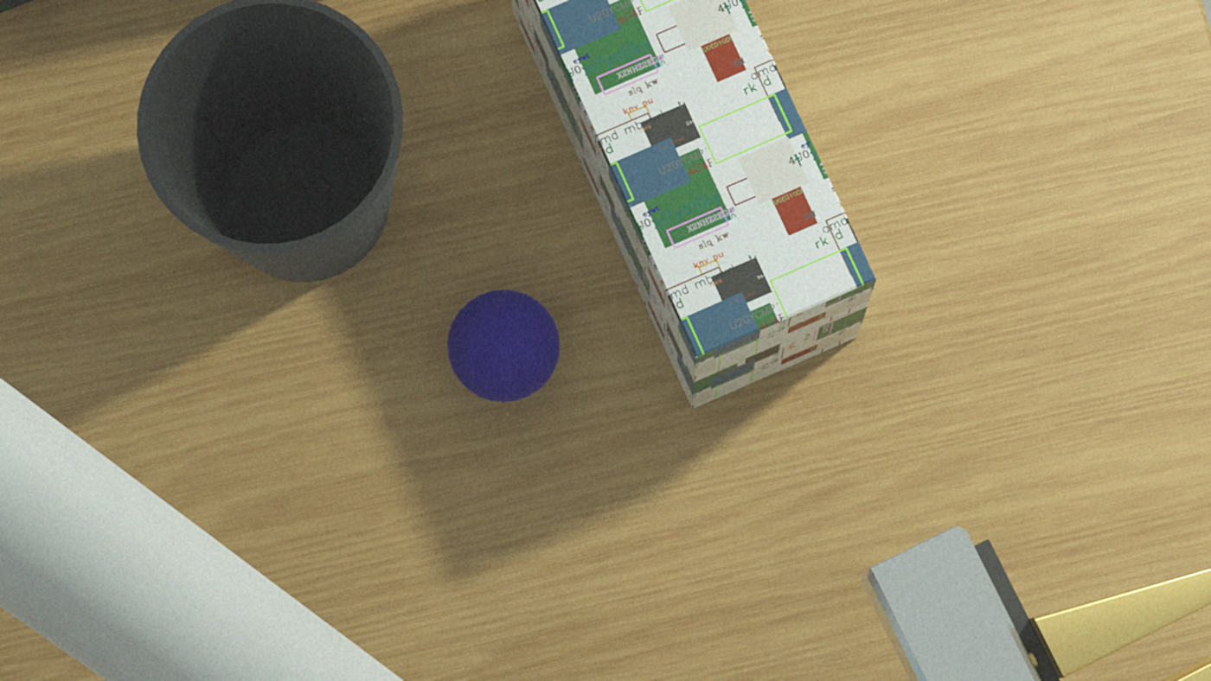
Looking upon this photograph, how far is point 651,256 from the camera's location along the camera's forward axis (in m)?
1.038

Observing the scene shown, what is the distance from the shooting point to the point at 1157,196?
1.141 metres

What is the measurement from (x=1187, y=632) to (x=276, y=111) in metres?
0.373

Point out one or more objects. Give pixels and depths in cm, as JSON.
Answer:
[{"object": "ball", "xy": [503, 346], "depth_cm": 109.4}]

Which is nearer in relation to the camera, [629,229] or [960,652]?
[960,652]

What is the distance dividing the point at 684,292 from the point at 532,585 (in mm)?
141

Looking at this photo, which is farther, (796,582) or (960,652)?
(796,582)

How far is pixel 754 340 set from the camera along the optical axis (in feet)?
3.440

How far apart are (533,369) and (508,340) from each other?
1.4cm

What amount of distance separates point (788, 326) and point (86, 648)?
0.290m

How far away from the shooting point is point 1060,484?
3.679 ft

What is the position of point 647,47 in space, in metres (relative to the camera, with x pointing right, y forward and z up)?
(0.014, 1.052, 0.098)

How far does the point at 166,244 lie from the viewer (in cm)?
114.3

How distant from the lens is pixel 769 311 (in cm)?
103.4

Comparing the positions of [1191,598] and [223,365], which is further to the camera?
[223,365]

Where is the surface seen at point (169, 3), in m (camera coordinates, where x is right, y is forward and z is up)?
(-0.160, 1.161, 0.124)

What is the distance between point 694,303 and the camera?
103.5 centimetres

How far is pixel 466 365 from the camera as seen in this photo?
1100 millimetres
